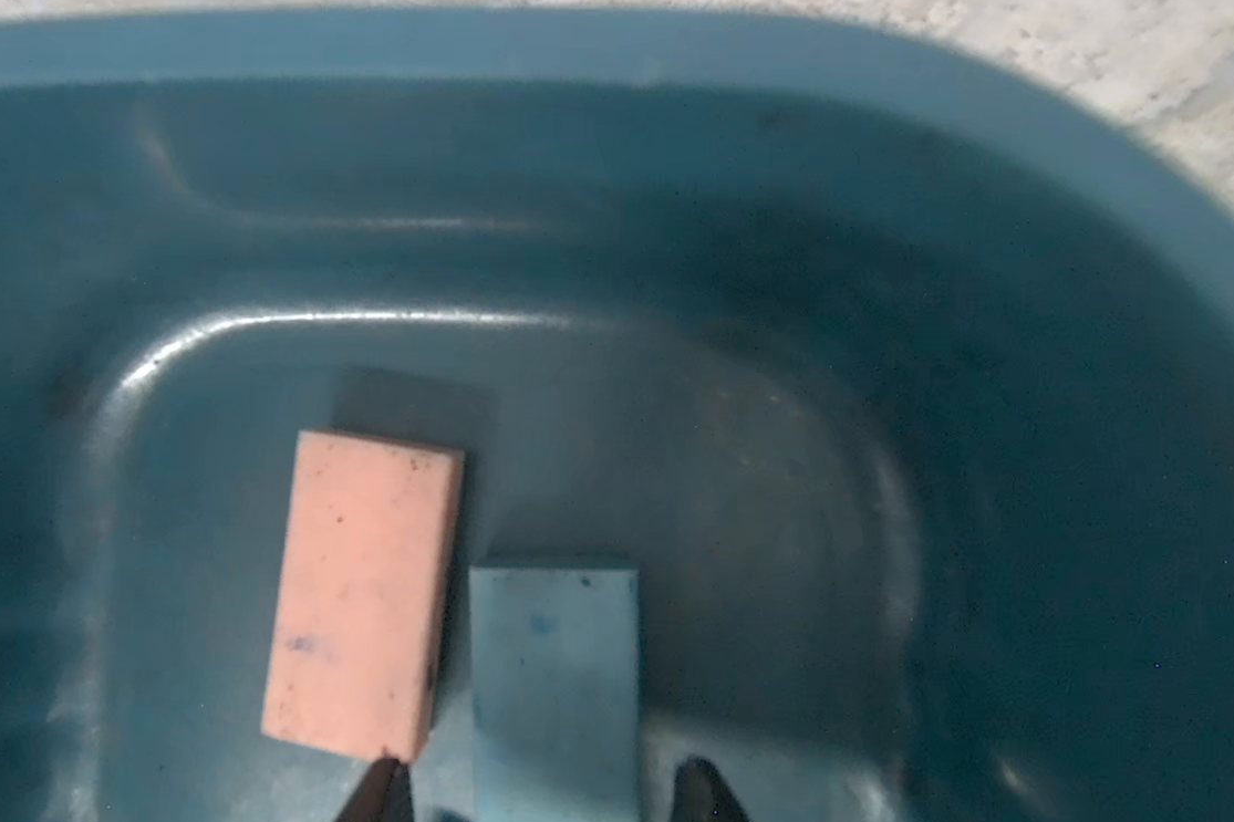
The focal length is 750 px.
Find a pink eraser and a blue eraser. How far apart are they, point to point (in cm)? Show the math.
Pink eraser: pixel (365, 595), depth: about 11.3 cm
Blue eraser: pixel (553, 722), depth: about 10.9 cm
Gap in the image plane: about 3.3 cm
Depth gap = 11.3 - 10.9 = 0.4 cm
Distance = sqrt(gap in the image plane^2 + depth gap^2) = sqrt(3.3^2 + 0.4^2) = 3.3 cm
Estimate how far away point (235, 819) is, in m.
0.124
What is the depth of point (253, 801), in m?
0.124
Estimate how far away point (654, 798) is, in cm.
11.6
